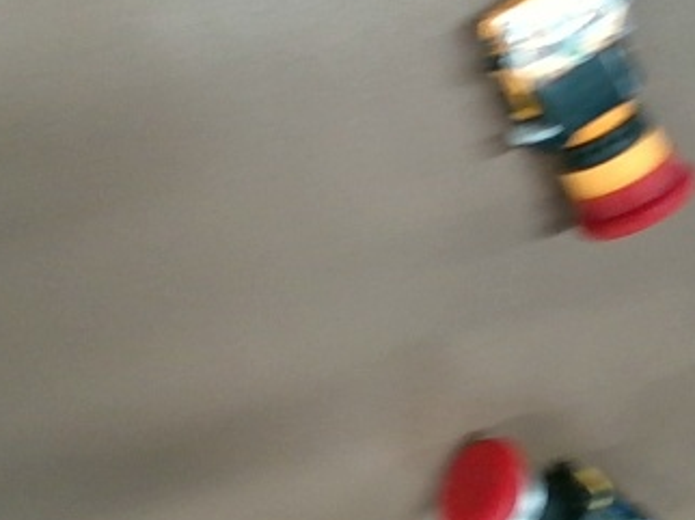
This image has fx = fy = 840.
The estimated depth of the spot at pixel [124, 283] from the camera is 25.7 cm.
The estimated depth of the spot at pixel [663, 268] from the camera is 29.1 cm.
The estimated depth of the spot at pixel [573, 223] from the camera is 28.0 cm.
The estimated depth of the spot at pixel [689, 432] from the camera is 31.0 cm.
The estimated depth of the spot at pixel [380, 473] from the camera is 29.0 cm.
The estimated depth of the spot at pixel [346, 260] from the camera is 26.8 cm.
